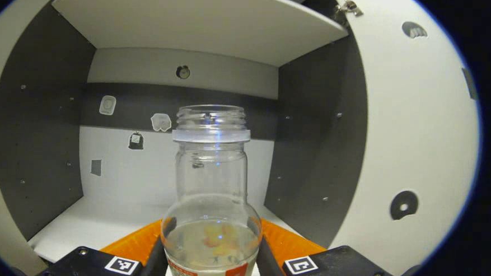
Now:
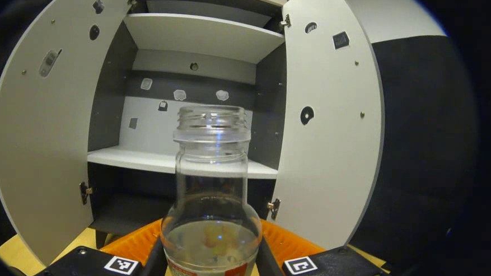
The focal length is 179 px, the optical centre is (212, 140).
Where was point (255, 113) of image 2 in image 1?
[280, 146]
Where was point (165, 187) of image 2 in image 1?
hidden
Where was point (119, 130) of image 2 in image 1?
[79, 178]
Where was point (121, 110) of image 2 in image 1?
[77, 148]
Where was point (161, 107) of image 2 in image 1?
[133, 142]
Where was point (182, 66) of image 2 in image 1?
[164, 73]
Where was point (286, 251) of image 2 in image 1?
on the gripper
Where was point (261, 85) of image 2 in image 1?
[290, 103]
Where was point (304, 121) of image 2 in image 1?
[392, 214]
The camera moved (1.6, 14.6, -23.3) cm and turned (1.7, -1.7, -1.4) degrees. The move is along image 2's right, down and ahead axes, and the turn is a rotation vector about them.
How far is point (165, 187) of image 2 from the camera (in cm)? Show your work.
Same point in image 1: hidden, so can't triangulate
Depth by eye: about 60.0 cm
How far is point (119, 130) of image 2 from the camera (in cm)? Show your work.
Same point in image 1: (79, 178)
Lens distortion: too large to triangulate
Depth by eye: about 57.9 cm
